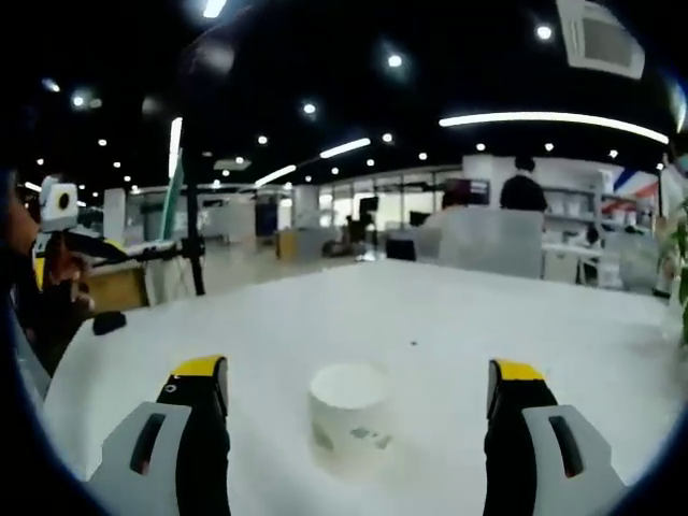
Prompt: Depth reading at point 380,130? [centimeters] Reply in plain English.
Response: The camera is 384.1 cm from point 380,130.

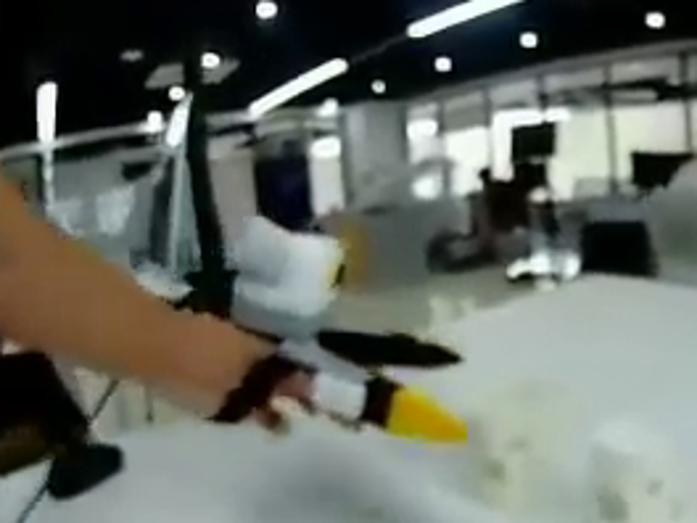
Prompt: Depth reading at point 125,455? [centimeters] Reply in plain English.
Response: The camera is 58.5 cm from point 125,455.

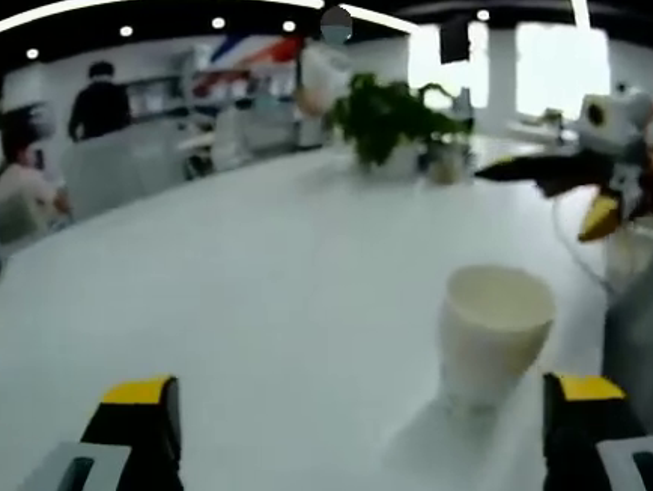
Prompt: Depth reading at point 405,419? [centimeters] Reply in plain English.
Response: The camera is 22.2 cm from point 405,419.

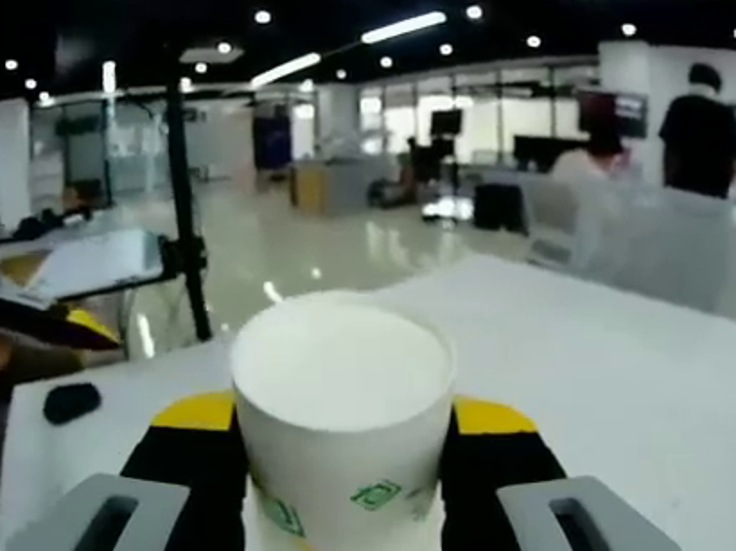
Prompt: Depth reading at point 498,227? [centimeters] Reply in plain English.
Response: The camera is 437.6 cm from point 498,227.

